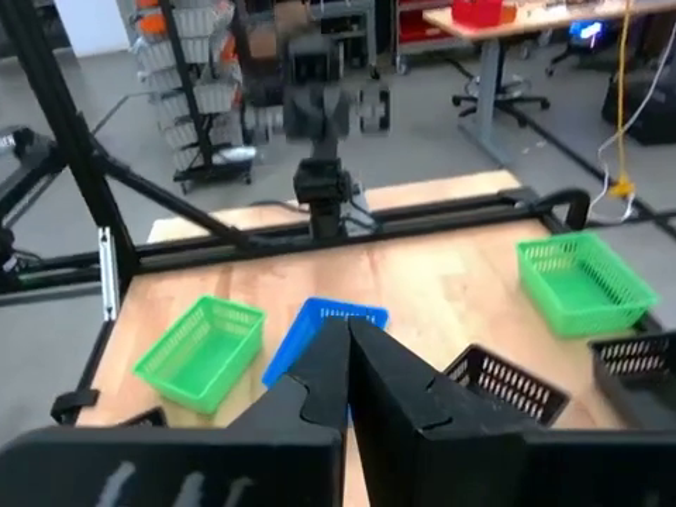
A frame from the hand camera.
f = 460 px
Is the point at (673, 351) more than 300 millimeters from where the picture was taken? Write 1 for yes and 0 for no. 1
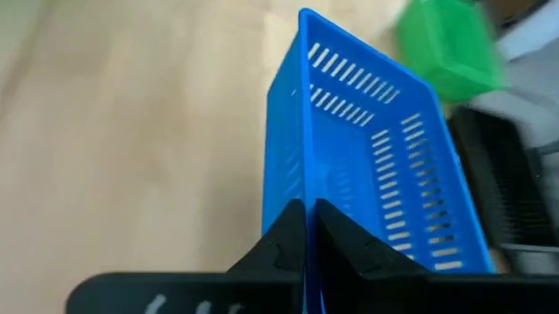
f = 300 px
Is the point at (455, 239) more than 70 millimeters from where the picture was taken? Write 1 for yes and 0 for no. 1
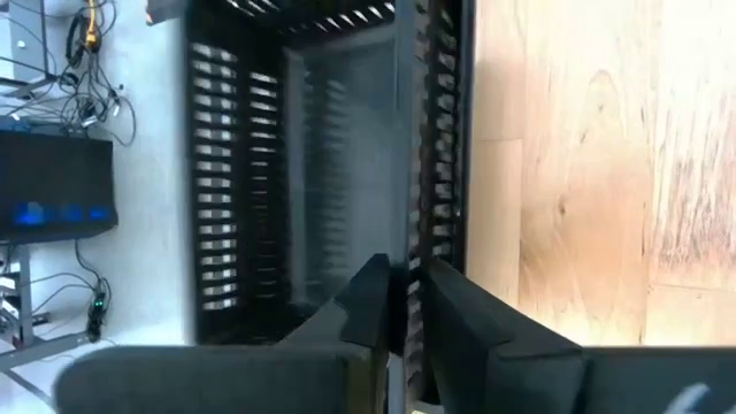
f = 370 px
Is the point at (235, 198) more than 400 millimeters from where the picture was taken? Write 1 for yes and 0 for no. 0
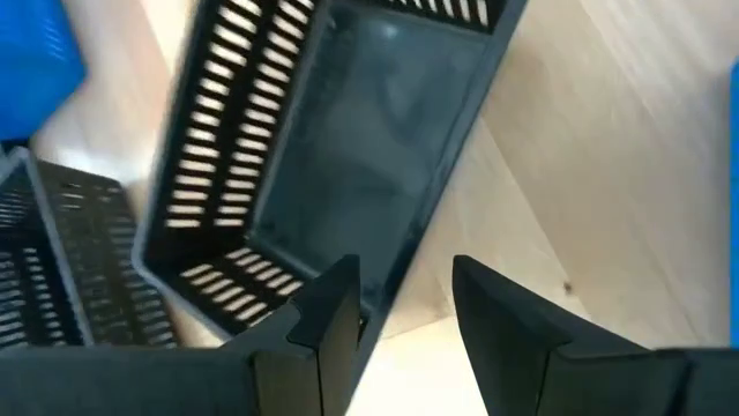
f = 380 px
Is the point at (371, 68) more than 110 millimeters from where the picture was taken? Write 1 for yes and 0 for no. 1
